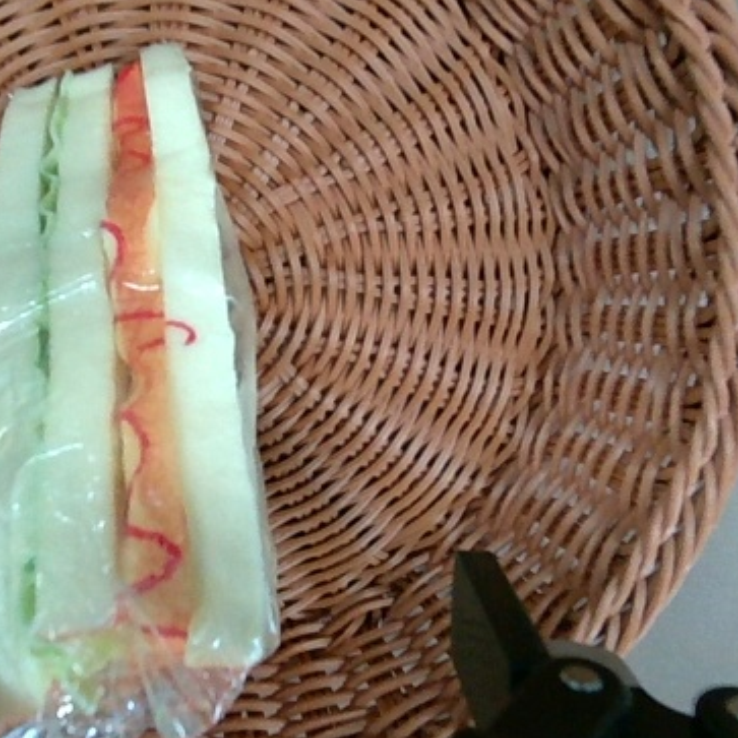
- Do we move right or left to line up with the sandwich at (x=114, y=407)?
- left
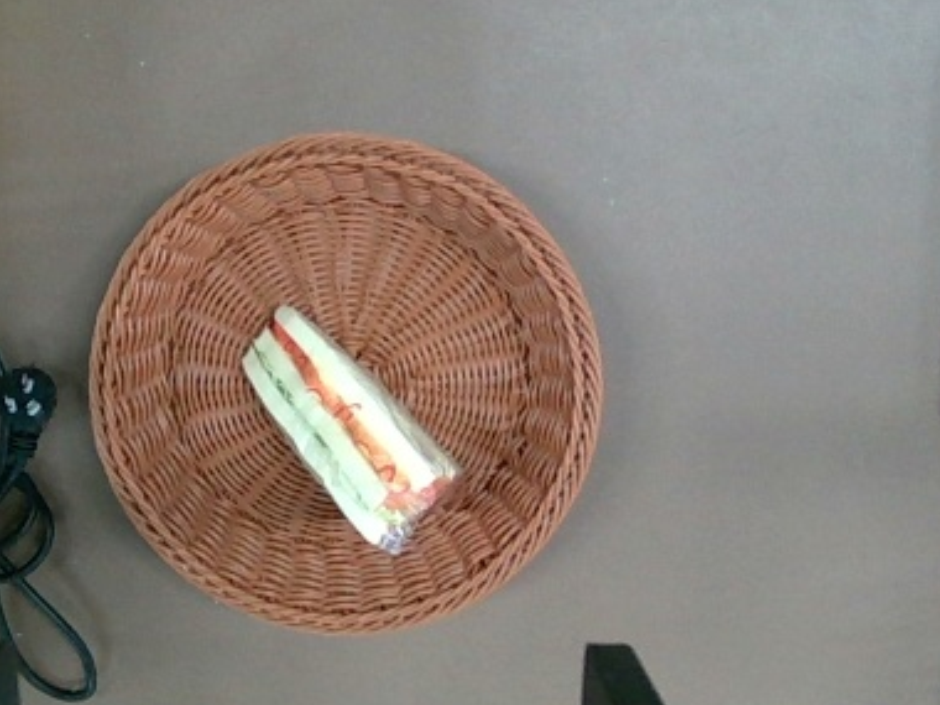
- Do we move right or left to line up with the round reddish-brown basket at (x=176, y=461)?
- left
